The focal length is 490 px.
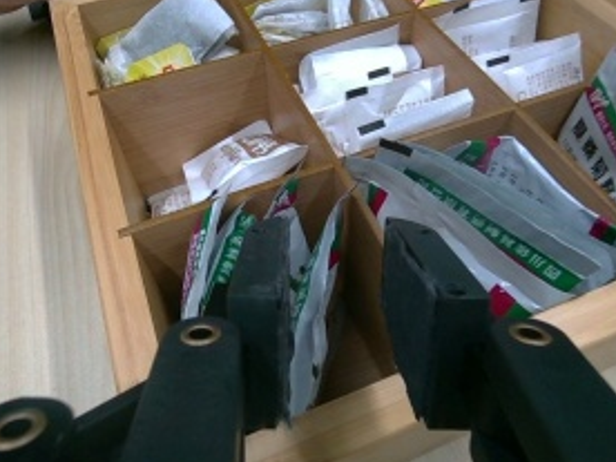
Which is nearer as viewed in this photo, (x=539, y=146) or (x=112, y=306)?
(x=112, y=306)

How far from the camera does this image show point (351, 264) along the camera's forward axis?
176 mm

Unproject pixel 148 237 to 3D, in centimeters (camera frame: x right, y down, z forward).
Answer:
(-4.9, 0.2, 14.7)

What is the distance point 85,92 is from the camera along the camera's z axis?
181 mm

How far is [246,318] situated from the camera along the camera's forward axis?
73 mm

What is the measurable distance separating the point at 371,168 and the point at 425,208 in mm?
21

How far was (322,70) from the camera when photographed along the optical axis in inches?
7.95

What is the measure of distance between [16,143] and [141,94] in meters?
0.127

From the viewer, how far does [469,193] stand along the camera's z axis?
0.145 m

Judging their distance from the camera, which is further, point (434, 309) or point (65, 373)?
point (65, 373)

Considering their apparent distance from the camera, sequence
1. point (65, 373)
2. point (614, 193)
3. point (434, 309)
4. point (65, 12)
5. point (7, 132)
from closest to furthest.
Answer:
point (434, 309) < point (614, 193) < point (65, 373) < point (65, 12) < point (7, 132)

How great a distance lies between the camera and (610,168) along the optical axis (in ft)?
0.533

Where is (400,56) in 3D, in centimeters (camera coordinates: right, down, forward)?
(4.1, -7.6, 21.3)

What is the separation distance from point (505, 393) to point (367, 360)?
0.132m

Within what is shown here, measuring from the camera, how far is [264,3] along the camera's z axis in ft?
0.799

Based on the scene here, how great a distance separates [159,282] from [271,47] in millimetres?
104

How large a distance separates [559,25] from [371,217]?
15.5cm

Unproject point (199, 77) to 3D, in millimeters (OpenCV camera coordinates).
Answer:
(-43, -61, 192)

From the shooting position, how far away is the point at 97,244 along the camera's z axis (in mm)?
141

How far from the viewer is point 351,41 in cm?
20.7

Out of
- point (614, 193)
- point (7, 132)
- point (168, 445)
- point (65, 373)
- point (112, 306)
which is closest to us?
point (168, 445)

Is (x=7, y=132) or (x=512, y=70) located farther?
(x=7, y=132)

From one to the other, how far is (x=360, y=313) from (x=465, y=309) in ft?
0.383
